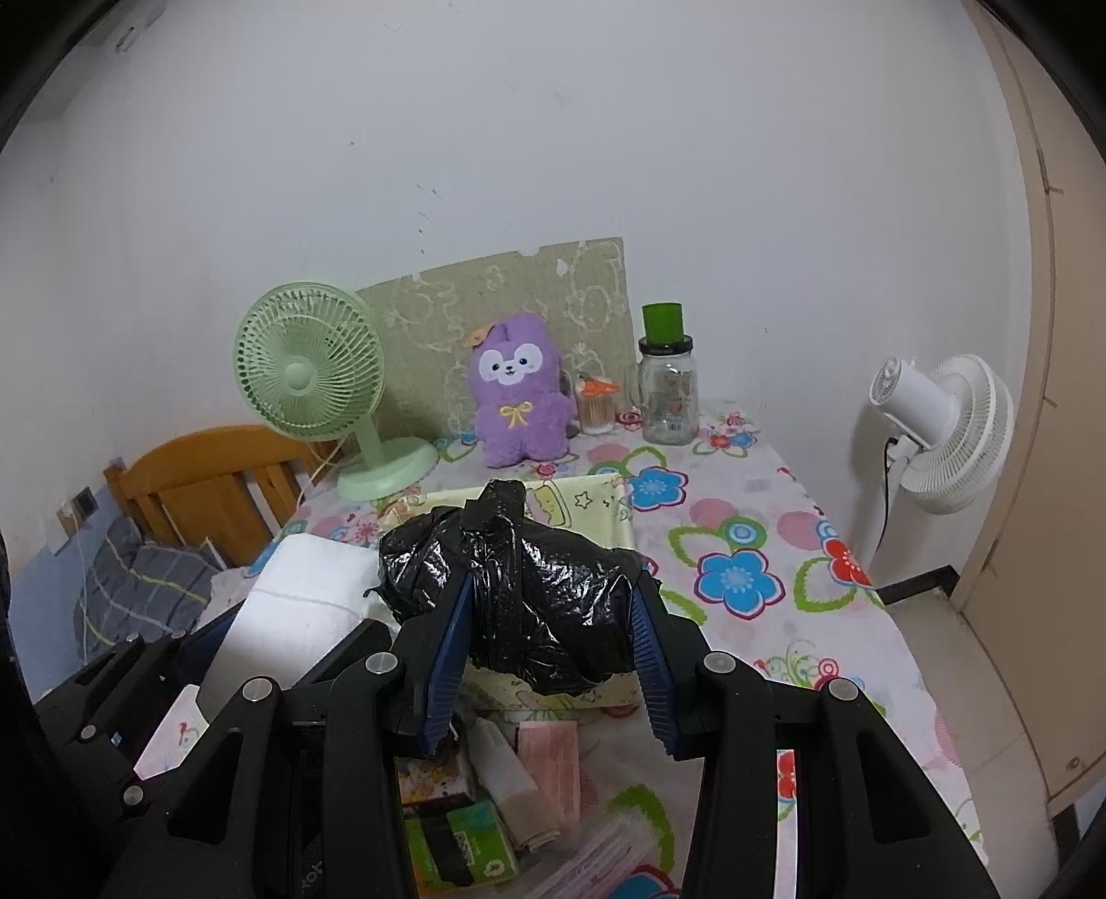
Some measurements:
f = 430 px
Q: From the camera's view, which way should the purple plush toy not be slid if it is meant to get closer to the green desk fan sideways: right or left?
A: right
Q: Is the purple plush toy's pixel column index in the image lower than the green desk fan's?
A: no
